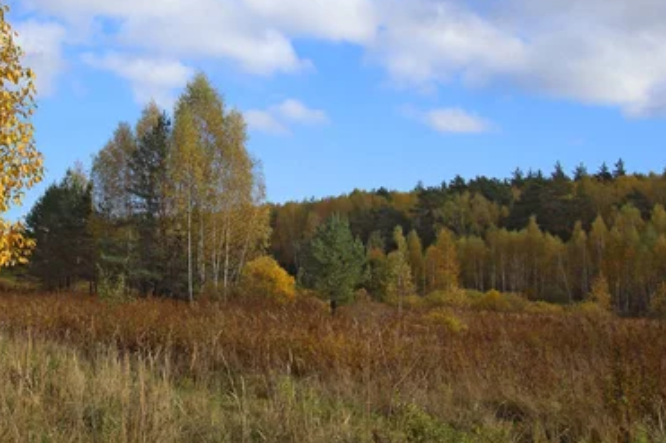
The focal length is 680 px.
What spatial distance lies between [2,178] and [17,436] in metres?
1.75

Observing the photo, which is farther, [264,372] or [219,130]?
[219,130]

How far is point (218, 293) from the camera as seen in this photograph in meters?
24.0

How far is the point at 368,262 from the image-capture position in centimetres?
5243

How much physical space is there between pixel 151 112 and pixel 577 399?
116ft

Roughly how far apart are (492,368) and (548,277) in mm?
64926

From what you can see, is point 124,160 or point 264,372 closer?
point 264,372

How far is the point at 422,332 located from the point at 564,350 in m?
2.38

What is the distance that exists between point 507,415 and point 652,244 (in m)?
56.5

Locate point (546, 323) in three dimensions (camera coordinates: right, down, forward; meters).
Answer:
(4.45, 2.12, 14.86)

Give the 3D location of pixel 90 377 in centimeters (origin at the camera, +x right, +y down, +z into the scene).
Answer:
(-228, 147, 630)

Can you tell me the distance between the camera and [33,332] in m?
10.3

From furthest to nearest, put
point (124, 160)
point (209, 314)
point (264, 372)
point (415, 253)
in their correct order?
point (415, 253), point (124, 160), point (209, 314), point (264, 372)

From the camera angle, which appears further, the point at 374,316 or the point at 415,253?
the point at 415,253

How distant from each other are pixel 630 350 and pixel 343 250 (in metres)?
28.7

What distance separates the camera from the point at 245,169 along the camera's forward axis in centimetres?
3158

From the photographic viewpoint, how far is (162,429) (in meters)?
4.64

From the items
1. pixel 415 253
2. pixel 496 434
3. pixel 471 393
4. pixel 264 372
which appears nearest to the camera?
pixel 496 434

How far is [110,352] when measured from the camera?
27.0 ft

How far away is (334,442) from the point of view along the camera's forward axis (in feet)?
16.0

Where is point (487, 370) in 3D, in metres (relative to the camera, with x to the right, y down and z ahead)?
(1.79, 1.73, 8.25)

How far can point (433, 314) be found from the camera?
60.7 feet

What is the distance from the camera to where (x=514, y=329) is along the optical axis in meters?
13.4
